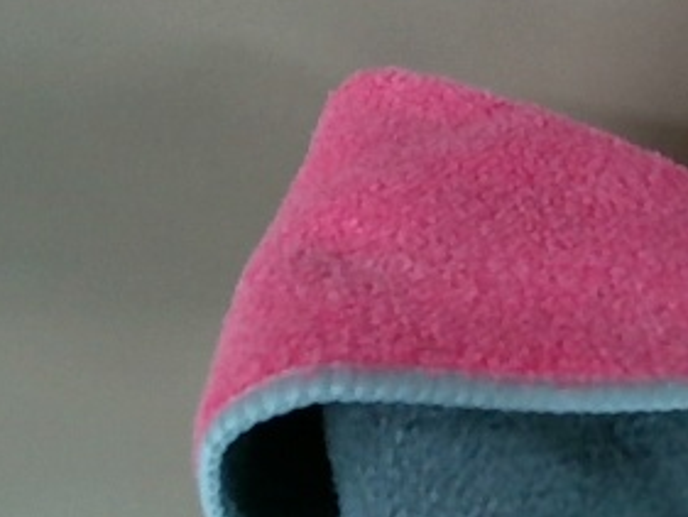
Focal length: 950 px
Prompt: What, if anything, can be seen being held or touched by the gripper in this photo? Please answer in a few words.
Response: Nothing; no gripper is visible.

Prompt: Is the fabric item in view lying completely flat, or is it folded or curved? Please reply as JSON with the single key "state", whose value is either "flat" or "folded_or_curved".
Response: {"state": "folded_or_curved"}

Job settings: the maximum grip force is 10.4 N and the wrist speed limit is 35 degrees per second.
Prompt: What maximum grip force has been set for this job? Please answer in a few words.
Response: 10.4 N

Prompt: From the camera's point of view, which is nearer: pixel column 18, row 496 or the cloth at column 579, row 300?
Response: cloth at column 579, row 300

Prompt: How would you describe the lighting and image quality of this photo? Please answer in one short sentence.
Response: The lighting is rather dim and the image is somewhat soft and grainy.

